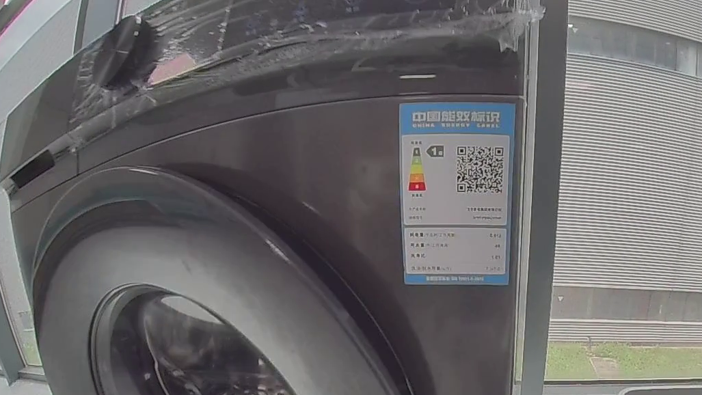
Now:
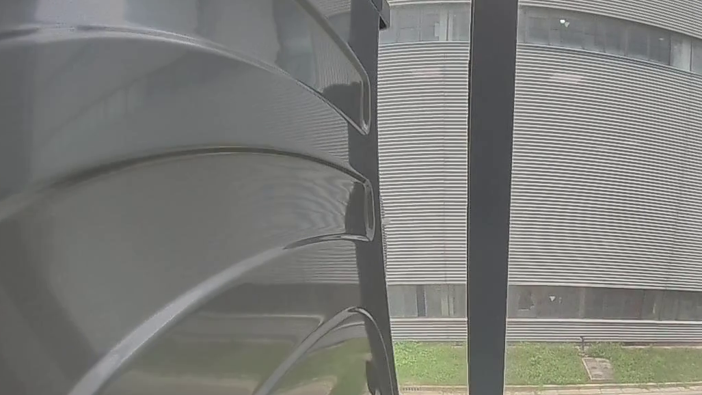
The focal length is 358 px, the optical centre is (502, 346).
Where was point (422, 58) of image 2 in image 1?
hidden
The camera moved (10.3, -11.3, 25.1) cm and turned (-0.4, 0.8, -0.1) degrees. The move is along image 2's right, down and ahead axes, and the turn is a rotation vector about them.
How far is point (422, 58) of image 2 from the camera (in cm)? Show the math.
Match in image 1: hidden, so can't triangulate
Estimated depth: about 52.1 cm
